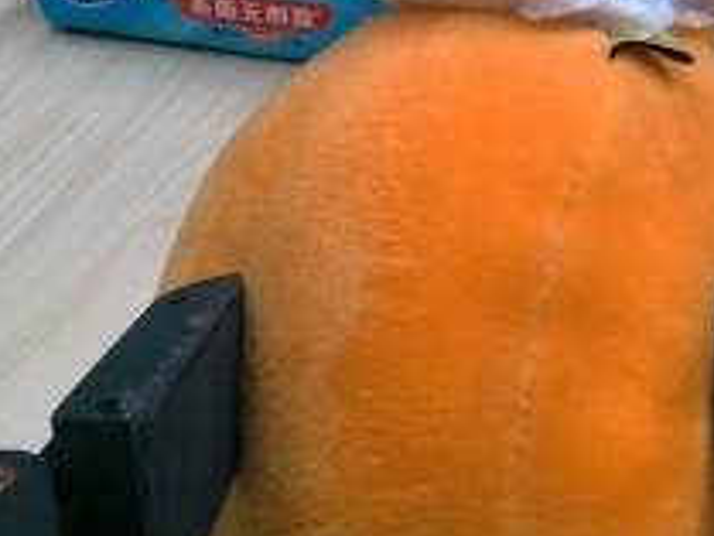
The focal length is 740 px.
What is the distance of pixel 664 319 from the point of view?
8.1 centimetres

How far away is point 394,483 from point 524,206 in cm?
3.2

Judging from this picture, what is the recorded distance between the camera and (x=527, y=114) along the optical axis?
0.084 meters

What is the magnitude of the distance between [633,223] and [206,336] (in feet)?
0.160

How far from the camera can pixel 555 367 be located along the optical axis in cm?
7.5

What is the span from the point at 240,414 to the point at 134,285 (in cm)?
13.9

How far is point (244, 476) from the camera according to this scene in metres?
0.084

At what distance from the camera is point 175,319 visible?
81mm

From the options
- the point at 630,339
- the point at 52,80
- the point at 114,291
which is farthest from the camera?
the point at 52,80

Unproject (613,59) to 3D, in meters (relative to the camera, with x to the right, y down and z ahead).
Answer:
(0.032, -0.026, 0.090)

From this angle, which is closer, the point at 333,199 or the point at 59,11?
the point at 333,199

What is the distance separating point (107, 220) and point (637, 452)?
7.63 inches

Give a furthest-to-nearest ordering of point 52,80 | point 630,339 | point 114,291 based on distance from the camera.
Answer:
point 52,80 → point 114,291 → point 630,339

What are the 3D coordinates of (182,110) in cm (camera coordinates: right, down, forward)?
(-6.3, -5.7, 27.4)

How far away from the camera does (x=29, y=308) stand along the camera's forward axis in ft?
0.689

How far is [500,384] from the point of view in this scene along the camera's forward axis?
0.244 ft

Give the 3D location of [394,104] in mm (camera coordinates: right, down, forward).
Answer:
(5, -19, 86)

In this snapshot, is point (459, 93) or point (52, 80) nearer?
point (459, 93)

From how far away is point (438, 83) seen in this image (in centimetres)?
8.7

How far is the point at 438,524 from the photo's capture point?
0.072 m

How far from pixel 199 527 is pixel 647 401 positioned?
0.049m

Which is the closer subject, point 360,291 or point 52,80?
point 360,291
